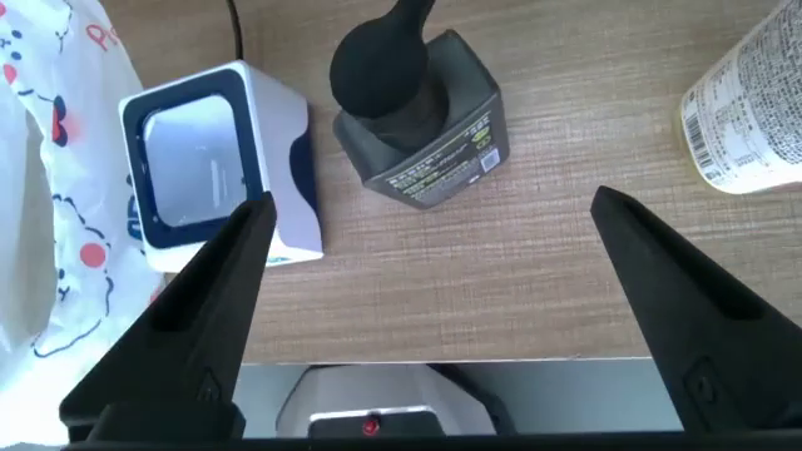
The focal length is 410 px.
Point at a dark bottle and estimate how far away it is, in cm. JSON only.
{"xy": [419, 123], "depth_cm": 13.9}
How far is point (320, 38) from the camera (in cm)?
29.7
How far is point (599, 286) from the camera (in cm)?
23.2
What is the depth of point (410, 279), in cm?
26.2
